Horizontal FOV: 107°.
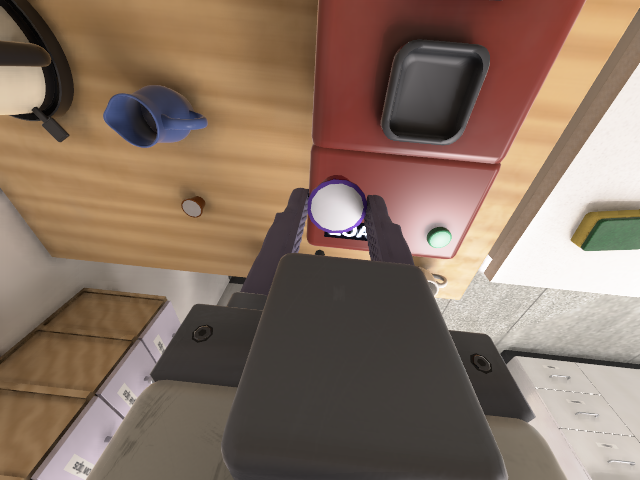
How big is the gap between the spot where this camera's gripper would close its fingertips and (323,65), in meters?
0.10

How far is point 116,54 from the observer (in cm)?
34.4

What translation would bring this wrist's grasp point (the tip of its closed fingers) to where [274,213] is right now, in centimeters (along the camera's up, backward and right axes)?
(2.7, -31.0, -10.3)

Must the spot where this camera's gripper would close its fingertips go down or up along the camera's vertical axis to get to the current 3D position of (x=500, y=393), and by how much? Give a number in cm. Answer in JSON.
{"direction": "down", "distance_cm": 5.9}

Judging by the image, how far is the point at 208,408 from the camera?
0.146 feet

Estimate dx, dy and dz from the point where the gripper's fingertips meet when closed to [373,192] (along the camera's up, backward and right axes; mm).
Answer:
(19, -59, 39)

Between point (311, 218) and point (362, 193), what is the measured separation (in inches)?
1.49

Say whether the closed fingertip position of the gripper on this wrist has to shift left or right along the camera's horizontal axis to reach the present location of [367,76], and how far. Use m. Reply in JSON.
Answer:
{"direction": "right", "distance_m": 0.023}

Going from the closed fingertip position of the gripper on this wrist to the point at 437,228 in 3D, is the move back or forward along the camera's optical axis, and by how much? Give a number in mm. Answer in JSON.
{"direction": "forward", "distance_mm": 71}

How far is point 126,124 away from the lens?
31.9 cm

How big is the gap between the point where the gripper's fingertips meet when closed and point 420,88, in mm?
103

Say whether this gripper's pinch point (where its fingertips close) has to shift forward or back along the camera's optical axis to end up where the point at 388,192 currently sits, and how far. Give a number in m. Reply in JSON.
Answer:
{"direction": "forward", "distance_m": 0.057}

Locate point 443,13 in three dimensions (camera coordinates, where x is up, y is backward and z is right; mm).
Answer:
(145, -152, 79)

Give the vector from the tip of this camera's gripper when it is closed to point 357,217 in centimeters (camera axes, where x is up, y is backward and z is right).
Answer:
(-1.1, 0.6, 1.3)

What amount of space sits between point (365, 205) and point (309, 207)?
0.04 meters

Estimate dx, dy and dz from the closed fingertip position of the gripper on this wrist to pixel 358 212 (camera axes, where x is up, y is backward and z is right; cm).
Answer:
(-0.8, 0.8, 1.4)

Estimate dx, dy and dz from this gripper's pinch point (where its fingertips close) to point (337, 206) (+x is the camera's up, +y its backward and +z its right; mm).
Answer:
(-4, 10, 0)

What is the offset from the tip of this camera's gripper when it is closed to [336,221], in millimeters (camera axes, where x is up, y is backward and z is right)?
(-14, 3, -1)

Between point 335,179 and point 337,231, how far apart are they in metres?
0.04

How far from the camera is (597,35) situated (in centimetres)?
29.6
